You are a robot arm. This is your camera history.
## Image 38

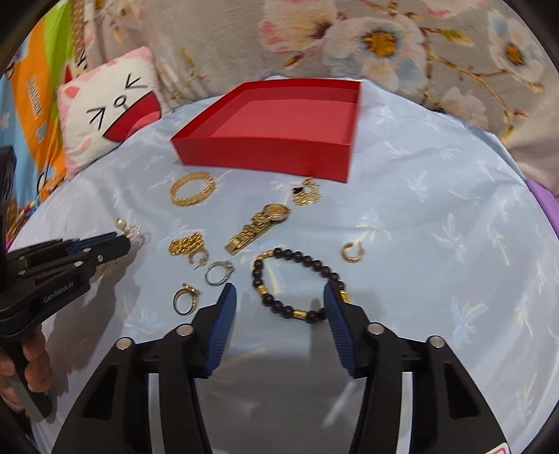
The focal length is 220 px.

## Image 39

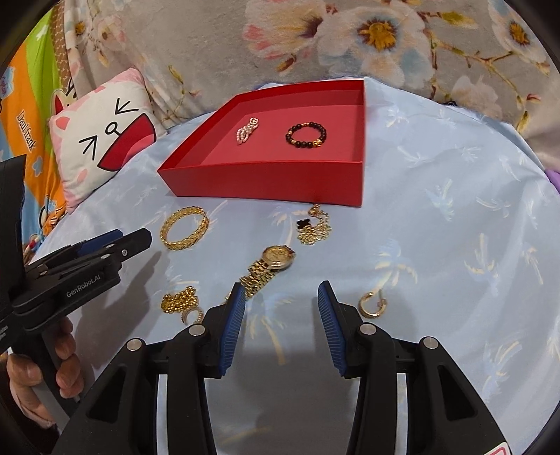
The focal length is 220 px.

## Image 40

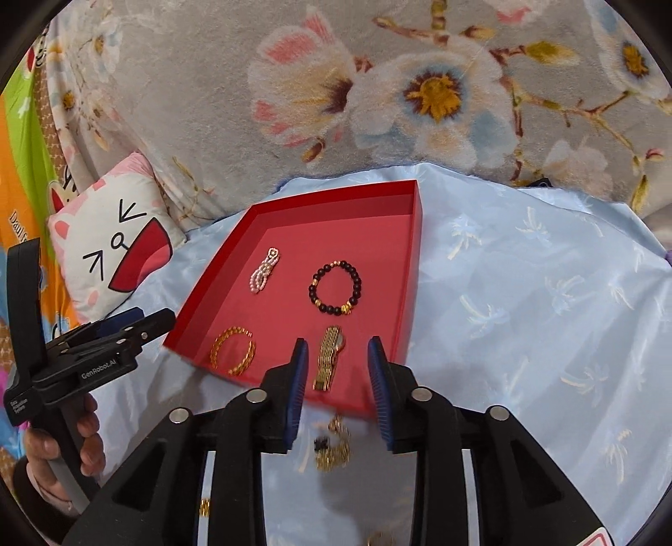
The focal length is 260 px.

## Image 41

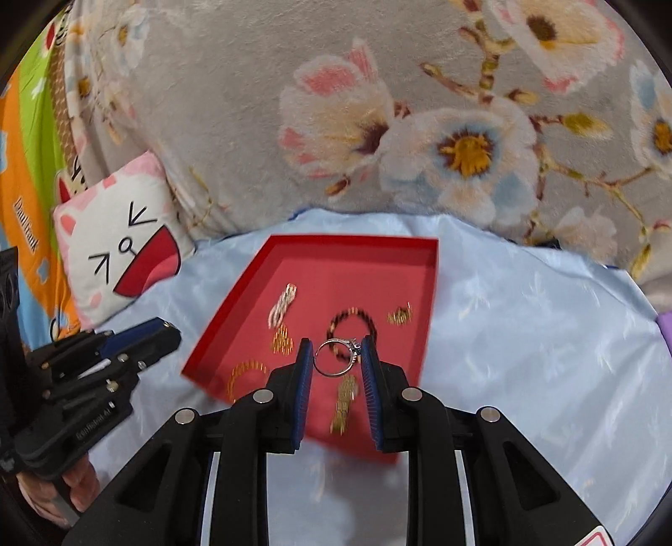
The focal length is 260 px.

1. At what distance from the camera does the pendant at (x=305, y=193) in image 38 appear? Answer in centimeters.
Estimated at 21.9 centimeters.
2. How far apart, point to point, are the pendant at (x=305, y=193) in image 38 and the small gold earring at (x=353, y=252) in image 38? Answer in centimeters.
Roughly 8.4 centimeters in a straight line.
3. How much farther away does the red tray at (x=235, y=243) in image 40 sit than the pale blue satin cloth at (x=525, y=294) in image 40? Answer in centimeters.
Just about 14.8 centimeters.
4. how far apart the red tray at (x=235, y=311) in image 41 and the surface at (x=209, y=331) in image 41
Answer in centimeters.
Somewhere around 5.0 centimeters.
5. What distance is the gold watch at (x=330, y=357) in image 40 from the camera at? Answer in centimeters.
Around 21.3 centimeters.
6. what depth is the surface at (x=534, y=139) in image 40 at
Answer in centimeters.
Somewhere near 22.2 centimeters.
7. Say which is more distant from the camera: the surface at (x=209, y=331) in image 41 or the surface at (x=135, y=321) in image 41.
It would be the surface at (x=135, y=321) in image 41.
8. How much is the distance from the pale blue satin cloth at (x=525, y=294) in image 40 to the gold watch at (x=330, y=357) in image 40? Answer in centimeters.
That's roughly 18.7 centimeters.
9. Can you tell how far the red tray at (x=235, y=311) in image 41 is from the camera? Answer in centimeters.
That's 32.5 centimeters.
